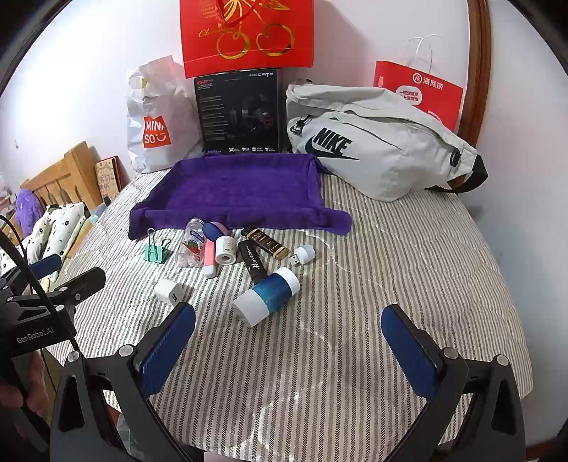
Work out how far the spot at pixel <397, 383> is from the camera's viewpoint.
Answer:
0.178 m.
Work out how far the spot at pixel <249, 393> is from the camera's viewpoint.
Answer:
0.180 m.
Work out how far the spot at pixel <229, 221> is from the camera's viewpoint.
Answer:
0.334 m.
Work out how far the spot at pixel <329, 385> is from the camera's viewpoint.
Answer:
0.186 m.
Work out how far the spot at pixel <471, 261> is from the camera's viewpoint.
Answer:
0.288 m.
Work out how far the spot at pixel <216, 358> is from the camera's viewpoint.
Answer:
0.206 m.
